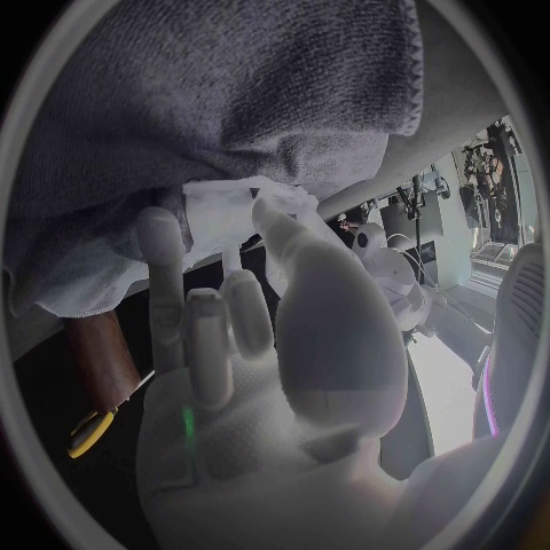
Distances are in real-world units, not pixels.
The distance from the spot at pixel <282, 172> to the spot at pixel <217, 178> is 3.6 cm.
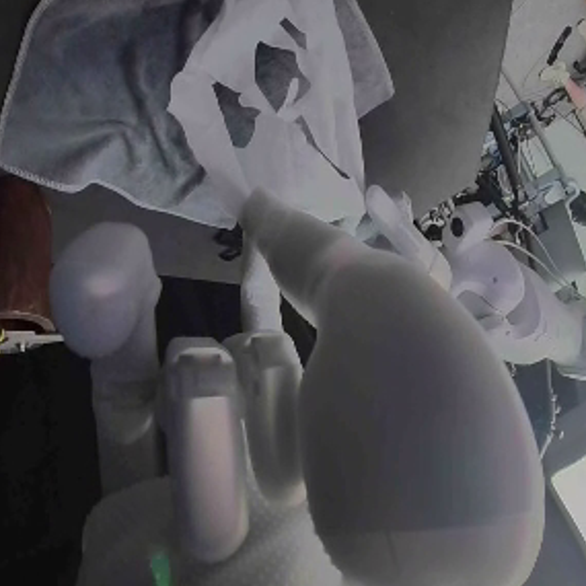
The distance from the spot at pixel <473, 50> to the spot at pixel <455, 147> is 19.8 cm.
